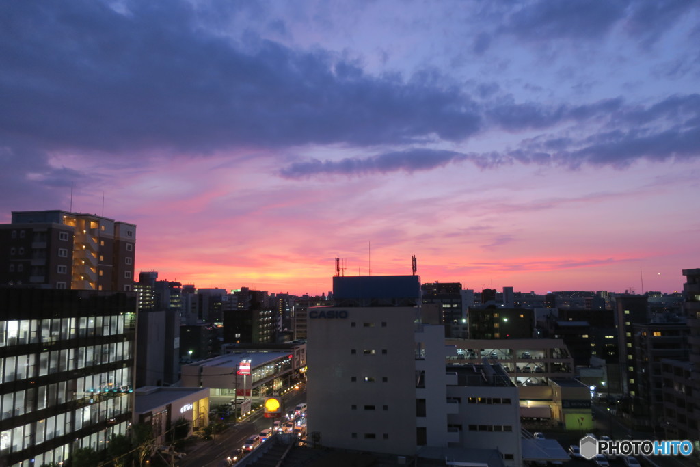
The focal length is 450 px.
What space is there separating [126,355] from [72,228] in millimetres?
32498

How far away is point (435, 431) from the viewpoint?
42.5 m

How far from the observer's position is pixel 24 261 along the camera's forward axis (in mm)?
68938

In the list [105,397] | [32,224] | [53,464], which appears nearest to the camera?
[53,464]

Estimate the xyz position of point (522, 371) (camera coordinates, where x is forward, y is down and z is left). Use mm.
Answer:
(79500, 24658, -30823)

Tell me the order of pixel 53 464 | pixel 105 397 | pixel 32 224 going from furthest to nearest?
pixel 32 224 → pixel 105 397 → pixel 53 464

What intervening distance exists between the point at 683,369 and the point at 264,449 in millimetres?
55831

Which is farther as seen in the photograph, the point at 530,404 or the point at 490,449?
the point at 530,404

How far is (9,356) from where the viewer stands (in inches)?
1422

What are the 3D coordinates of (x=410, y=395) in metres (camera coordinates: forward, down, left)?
(42.06, 15.31, -5.72)

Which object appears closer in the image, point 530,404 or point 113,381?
point 113,381

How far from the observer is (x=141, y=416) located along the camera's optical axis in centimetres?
5222

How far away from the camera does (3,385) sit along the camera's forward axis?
116 ft

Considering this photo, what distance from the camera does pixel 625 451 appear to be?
25562 mm

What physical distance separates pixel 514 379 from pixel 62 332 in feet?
221

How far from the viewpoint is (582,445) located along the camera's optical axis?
27.6 metres

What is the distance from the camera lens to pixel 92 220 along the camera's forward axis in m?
79.4

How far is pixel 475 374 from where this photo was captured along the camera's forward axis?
54.2 metres

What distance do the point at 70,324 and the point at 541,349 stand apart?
2851 inches

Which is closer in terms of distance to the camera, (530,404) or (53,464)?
(53,464)

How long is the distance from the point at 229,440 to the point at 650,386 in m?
63.5

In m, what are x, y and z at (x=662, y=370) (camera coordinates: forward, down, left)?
(64.75, 19.88, -45.49)

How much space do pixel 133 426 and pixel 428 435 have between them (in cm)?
3134
